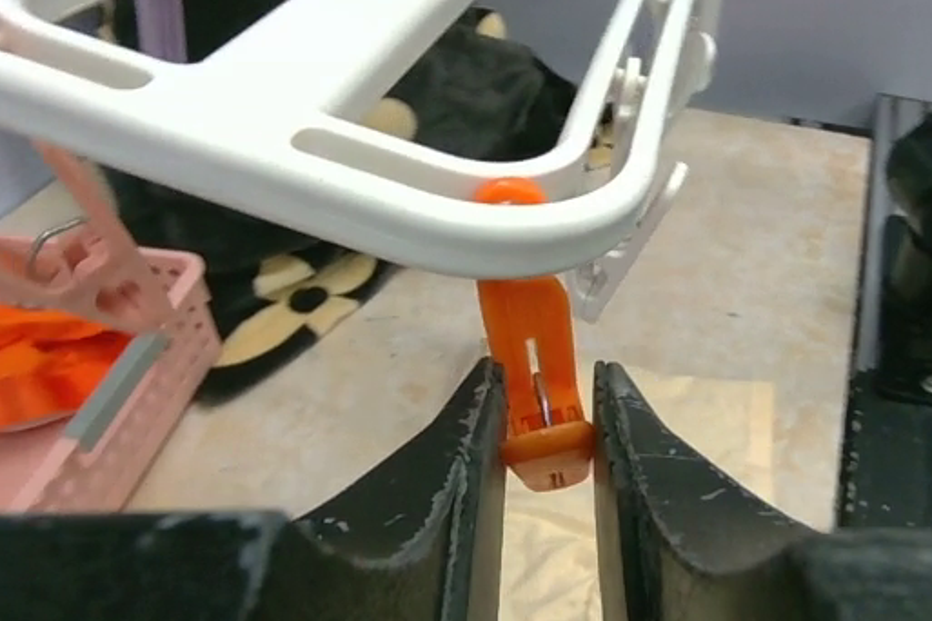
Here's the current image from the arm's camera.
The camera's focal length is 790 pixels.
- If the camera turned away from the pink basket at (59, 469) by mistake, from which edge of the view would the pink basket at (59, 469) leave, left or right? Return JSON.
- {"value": "left"}
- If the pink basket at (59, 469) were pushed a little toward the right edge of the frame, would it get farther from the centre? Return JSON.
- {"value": "no"}
